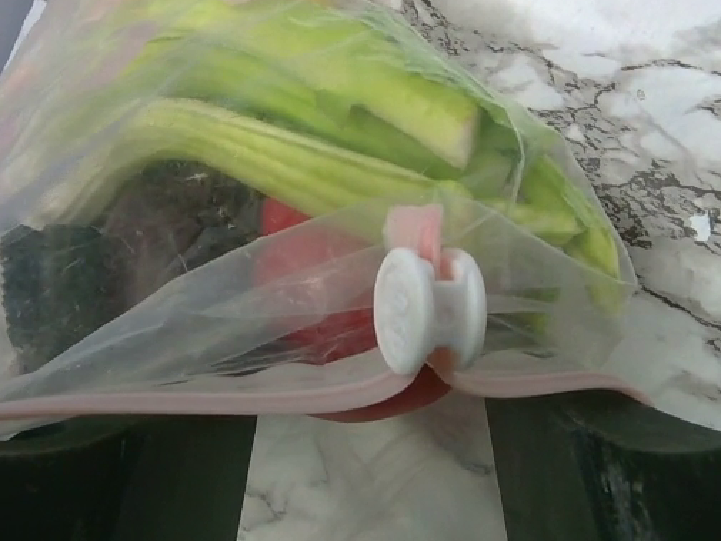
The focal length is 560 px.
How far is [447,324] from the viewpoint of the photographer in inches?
3.82

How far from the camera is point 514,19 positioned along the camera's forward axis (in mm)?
197

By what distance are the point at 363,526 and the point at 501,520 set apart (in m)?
0.119

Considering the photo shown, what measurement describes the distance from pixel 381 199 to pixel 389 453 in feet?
0.373

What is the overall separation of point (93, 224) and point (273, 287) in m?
0.066

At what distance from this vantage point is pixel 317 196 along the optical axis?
0.132 metres

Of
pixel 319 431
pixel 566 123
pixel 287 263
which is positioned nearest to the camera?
pixel 287 263

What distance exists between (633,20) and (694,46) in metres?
0.022

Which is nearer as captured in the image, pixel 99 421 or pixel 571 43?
pixel 99 421

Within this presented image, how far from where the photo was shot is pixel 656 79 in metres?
0.168

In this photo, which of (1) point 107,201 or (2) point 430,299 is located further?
(1) point 107,201

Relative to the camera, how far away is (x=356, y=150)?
0.136 m

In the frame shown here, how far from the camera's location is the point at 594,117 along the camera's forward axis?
17.7 cm

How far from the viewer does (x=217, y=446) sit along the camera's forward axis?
0.095 m

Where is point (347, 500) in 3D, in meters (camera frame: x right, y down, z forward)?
(-0.005, 0.086, 0.214)

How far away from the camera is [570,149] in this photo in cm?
17.8

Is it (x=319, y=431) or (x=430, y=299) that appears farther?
(x=319, y=431)

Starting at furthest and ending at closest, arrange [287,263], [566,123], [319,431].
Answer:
[319,431] > [566,123] > [287,263]

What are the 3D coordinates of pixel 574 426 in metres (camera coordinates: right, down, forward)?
(0.028, 0.020, 0.072)

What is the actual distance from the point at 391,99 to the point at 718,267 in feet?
0.343

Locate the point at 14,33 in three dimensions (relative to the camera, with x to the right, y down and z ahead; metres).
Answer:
(-0.284, -0.195, 0.470)

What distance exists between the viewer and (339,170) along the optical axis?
0.132 meters

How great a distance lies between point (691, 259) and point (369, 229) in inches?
3.92
